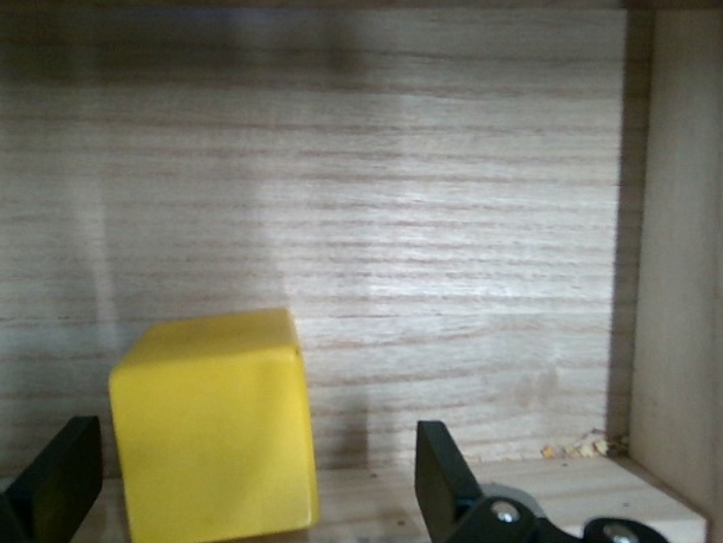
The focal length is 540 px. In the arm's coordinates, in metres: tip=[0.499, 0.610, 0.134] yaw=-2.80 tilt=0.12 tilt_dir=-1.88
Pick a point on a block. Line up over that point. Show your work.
Block: pixel (210, 389)
Spot straight below the gripper: (263, 433)
Error right in the image ≈ -0.013 m
Error up in the image ≈ 0.022 m
Image right, in the arm's axes = (cos(yaw), sin(yaw)) = (cos(-2.80), sin(-2.80)) = (-0.942, -0.335)
Image up, in the arm's axes = (-sin(yaw), cos(yaw)) = (0.335, -0.942)
Move = error right × image right + error up × image up = -0.013 × (-0.942, -0.335) + 0.022 × (0.335, -0.942) = (0.020, -0.016) m
Target = tip + move = (0.499, 0.610) + (0.020, -0.016) = (0.519, 0.594) m
Distance to move = √(0.020² + (-0.016)²) = 0.026 m
Already lined up (within 0.02 m)? 0.026 ≥ 0.02, so no
